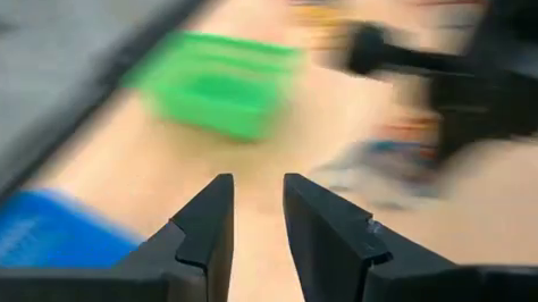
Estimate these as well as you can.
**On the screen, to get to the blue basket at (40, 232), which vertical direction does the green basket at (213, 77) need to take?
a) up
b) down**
b

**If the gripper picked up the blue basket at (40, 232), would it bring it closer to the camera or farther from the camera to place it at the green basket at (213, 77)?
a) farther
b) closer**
a

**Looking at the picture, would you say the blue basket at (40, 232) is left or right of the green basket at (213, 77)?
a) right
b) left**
b

